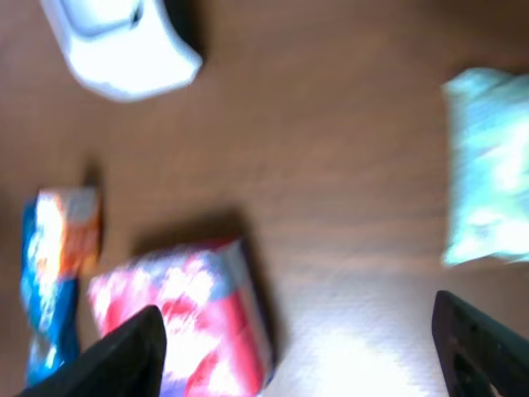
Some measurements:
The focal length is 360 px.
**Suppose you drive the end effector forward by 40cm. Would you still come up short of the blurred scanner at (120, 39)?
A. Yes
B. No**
B

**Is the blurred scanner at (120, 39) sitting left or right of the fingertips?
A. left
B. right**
A

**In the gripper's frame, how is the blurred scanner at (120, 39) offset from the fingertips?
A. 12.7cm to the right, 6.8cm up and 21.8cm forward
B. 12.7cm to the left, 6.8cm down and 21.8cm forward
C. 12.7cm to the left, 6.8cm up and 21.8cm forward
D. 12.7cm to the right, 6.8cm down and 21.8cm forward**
C

